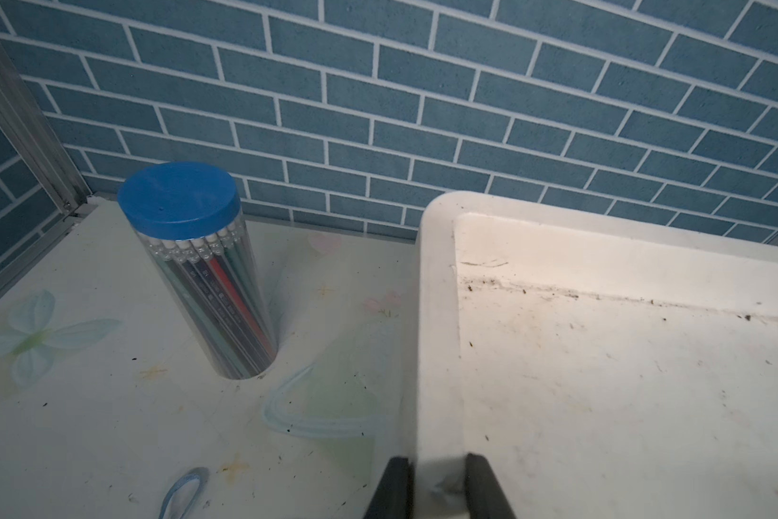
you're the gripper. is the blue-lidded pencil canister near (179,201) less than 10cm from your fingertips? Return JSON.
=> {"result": false}
